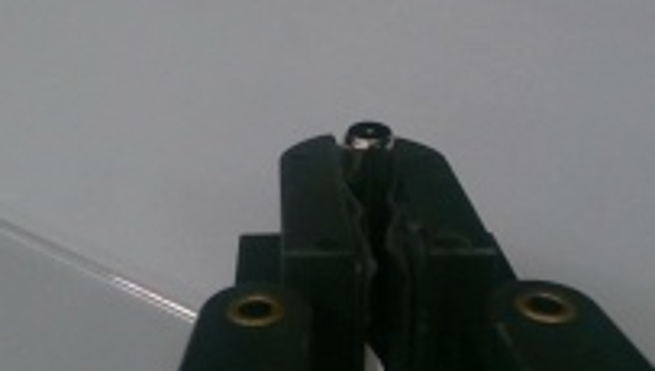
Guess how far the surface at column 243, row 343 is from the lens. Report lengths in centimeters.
6.5cm
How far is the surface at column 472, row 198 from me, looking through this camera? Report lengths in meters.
0.161m
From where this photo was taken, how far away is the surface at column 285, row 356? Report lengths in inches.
2.5in
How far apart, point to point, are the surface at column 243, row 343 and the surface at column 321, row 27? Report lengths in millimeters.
161mm
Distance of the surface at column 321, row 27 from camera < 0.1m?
nope
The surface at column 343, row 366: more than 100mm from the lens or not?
nope
